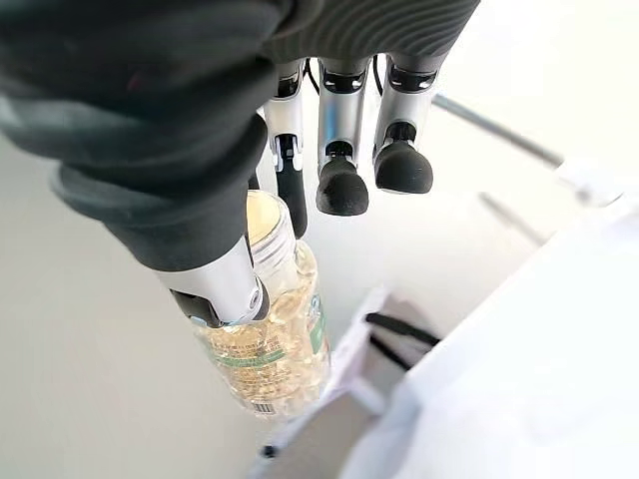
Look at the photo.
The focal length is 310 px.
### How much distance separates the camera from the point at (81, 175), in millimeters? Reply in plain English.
About 40 mm from the camera.

